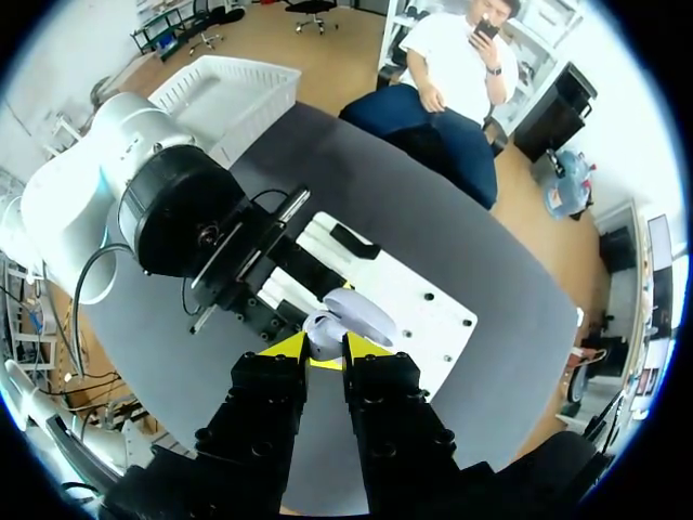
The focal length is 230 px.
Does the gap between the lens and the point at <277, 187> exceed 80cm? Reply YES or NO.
NO.
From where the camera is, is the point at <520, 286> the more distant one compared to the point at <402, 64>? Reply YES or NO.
NO.
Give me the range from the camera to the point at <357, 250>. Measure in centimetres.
29.9cm.
